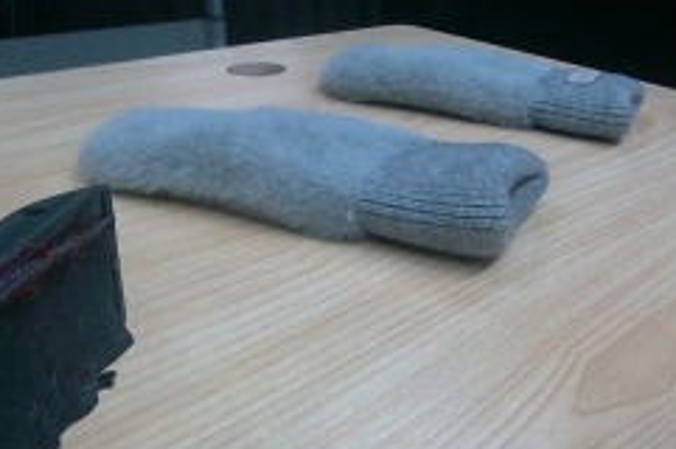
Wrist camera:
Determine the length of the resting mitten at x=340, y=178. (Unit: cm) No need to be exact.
21 cm
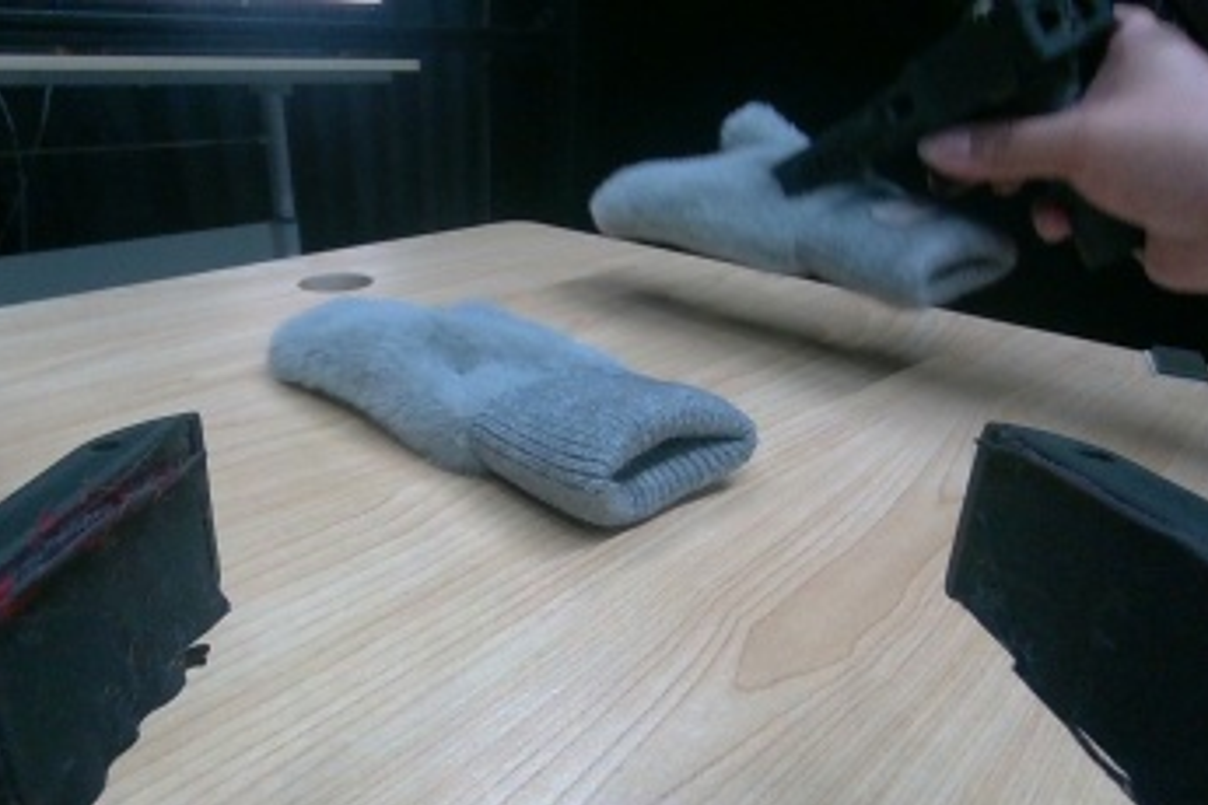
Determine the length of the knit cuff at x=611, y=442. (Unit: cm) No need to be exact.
9 cm
